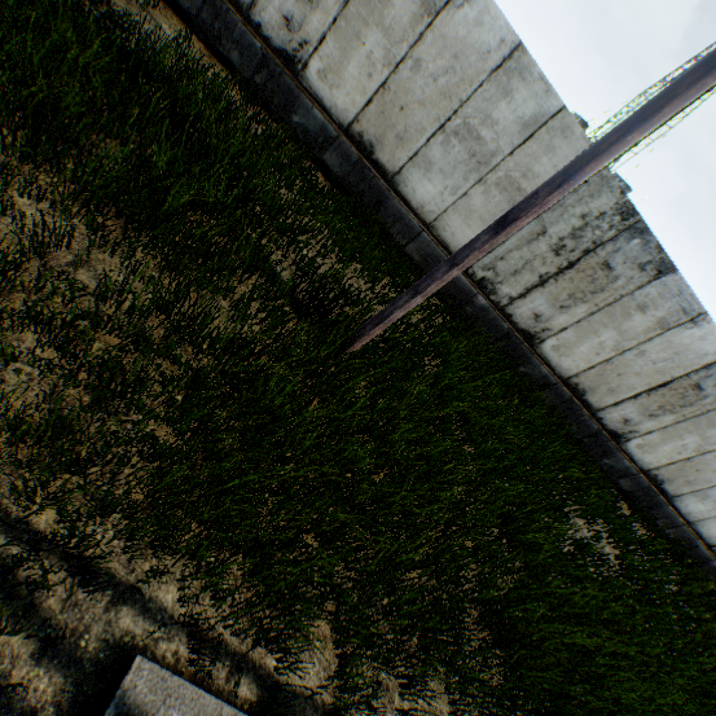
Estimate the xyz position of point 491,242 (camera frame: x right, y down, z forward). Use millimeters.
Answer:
(1334, -1154, 4281)

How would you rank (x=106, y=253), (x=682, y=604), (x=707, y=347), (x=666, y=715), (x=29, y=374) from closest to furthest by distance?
(x=29, y=374)
(x=106, y=253)
(x=666, y=715)
(x=707, y=347)
(x=682, y=604)

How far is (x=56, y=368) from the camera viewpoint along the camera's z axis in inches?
111

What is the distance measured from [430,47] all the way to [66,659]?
29.0 ft

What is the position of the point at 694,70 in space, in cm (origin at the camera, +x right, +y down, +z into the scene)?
(252, -215, 330)

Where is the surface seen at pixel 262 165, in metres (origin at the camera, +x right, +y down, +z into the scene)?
(-1.48, -2.94, 6.39)

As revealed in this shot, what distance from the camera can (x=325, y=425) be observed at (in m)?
4.88

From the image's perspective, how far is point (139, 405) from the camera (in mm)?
3296

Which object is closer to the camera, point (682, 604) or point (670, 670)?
point (670, 670)

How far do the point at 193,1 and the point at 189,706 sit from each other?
9.86 metres

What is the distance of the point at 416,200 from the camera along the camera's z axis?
844 cm

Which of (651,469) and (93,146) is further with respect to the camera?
(651,469)

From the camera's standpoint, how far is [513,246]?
8.54 m

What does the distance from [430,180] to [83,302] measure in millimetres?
6664

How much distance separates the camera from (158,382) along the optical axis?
3592 mm

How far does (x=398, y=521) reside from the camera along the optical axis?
14.4 feet

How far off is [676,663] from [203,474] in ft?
31.9

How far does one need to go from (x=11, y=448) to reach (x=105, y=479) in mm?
617

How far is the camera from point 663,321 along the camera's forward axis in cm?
874

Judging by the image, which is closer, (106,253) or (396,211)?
(106,253)

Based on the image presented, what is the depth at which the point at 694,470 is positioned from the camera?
1065 cm

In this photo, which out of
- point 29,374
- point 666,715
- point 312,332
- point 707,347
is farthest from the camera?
point 707,347

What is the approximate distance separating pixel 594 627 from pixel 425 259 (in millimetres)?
6958
